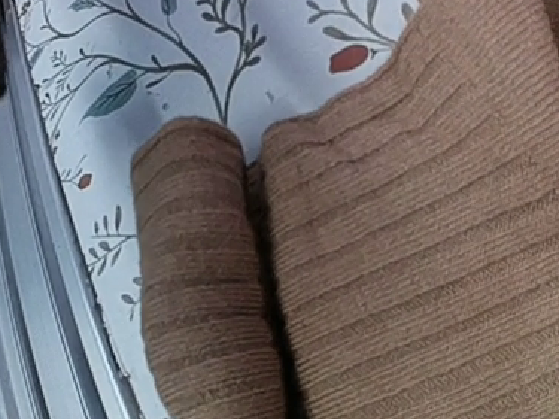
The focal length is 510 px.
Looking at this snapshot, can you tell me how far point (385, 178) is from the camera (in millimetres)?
88

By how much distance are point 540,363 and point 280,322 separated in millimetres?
45

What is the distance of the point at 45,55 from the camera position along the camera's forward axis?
0.228 m

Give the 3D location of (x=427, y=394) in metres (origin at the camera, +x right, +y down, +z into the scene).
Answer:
(0.023, 0.028, 0.073)

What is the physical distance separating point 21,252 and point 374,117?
0.518ft

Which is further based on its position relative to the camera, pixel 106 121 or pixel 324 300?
pixel 106 121

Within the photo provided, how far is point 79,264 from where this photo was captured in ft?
0.522

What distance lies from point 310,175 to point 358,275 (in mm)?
22

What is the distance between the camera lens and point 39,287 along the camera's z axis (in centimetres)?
17.1

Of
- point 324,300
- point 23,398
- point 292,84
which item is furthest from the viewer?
point 23,398

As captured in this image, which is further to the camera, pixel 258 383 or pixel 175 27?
pixel 175 27

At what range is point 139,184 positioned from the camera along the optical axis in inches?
4.02

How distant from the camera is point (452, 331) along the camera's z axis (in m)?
0.075

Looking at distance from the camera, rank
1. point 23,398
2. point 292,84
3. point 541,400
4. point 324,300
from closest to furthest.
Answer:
1. point 541,400
2. point 324,300
3. point 292,84
4. point 23,398

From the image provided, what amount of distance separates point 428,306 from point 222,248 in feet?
0.122

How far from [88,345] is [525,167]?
130mm

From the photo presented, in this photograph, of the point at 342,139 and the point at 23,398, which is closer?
the point at 342,139

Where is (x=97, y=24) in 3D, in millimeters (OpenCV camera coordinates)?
(-78, -81, 201)

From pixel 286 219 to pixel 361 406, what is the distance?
3.7cm

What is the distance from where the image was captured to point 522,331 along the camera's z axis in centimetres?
6.9

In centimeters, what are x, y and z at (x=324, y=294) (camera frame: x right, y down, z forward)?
(0.8, 1.5, 8.6)

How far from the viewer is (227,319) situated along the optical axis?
0.085 m

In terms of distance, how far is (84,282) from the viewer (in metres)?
0.155
